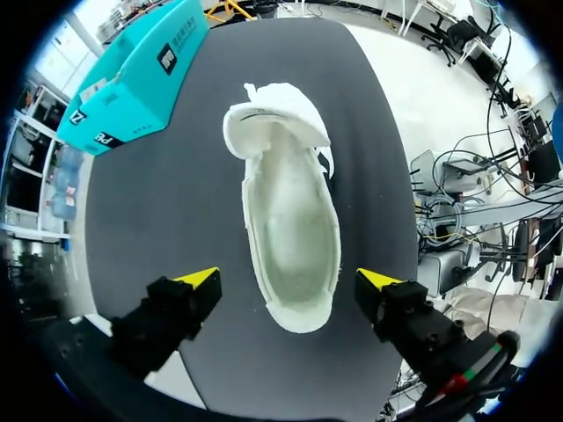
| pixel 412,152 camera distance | 105.6 cm |
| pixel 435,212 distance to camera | 78.9 cm |
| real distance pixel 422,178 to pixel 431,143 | 63.8 cm |
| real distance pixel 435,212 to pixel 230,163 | 107.1 cm |
